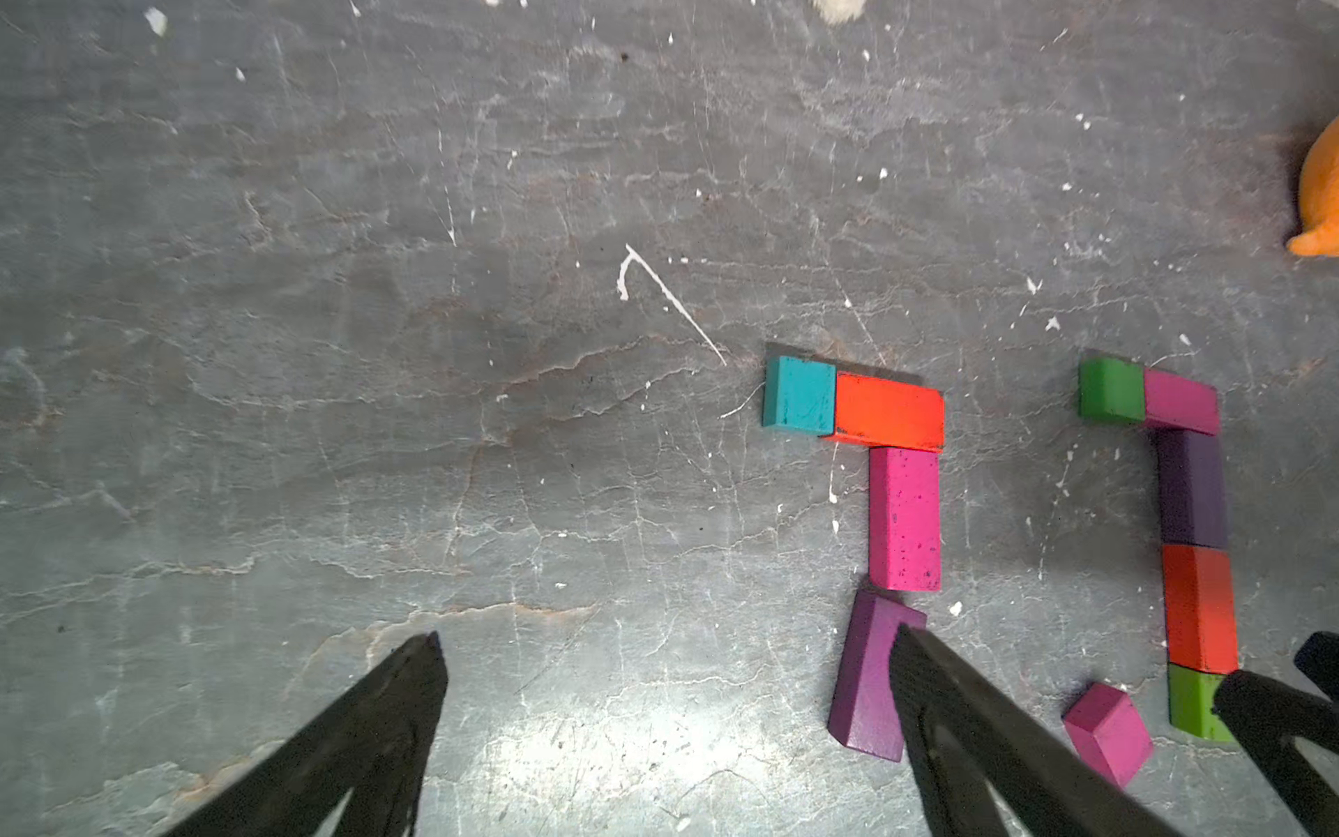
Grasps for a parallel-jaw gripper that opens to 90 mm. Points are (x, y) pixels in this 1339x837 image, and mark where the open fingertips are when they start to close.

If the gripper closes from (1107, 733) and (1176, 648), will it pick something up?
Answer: No

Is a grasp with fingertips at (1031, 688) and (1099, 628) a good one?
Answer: No

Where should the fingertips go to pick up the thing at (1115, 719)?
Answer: [[1050, 741], [1144, 706]]

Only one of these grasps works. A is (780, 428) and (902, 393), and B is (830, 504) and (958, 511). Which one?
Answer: B

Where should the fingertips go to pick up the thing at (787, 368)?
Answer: [[837, 352], [843, 469]]

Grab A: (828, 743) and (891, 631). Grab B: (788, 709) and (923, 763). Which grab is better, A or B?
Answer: B

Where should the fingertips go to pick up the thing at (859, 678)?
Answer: [[823, 654], [891, 674]]

